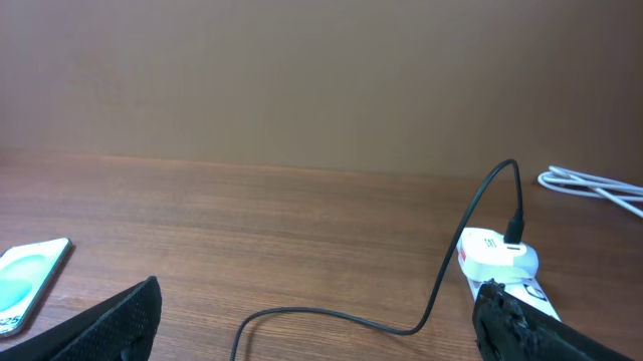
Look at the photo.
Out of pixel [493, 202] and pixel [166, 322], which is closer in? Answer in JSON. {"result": "pixel [166, 322]"}
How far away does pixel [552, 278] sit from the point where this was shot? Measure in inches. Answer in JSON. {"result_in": 14}
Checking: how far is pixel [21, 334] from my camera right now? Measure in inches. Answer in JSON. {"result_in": 11}
